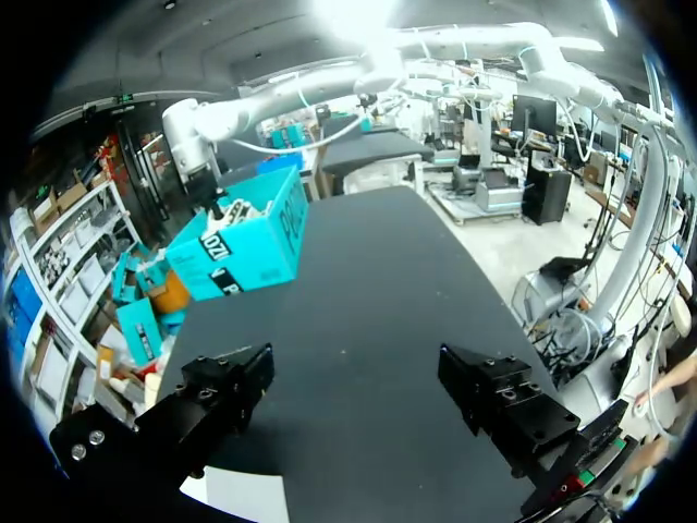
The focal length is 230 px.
1. From where the camera is, is pixel (302,361) the more distant one compared to pixel (285,412)? (Y/N)
Y
2. Now find how far pixel (285,412) is from pixel (332,374). Use inches.
approx. 3.5 inches
3. What's the z-distance of pixel (332,374) from the camera (inches)?
approx. 12.0 inches
4. I need the actual distance from pixel (303,321) to pixel (243,208), not the on-screen one. Use inches.
approx. 14.4 inches
5. distance camera pixel (303,321)
Use inches.
approx. 15.3 inches
6. More than 30 inches between the camera and pixel (187,137)? (Y/N)
N
7. depth from camera for pixel (472,286)
Use inches.
approx. 15.0 inches
